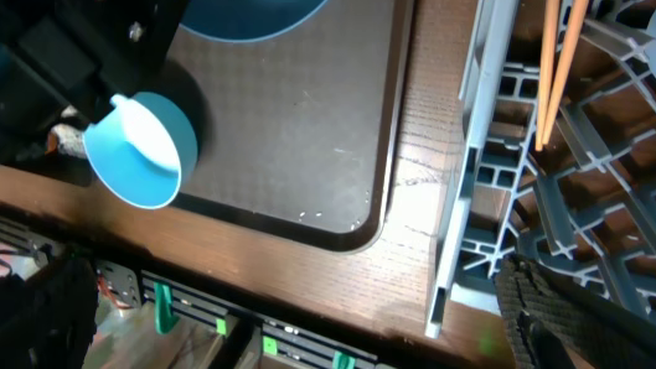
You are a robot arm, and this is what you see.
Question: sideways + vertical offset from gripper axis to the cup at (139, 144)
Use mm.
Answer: 164mm left, then 110mm down.

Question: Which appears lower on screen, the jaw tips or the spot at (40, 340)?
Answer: The spot at (40, 340).

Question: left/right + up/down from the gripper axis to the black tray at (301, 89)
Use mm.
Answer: 9mm right, then 28mm down.

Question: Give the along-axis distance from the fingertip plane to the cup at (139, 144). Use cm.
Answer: 32.3cm.

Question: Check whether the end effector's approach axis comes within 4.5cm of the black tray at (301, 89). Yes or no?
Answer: Yes.

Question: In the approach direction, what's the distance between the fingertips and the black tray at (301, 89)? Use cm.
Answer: 25.4cm.

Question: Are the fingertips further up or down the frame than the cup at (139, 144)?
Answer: Down.

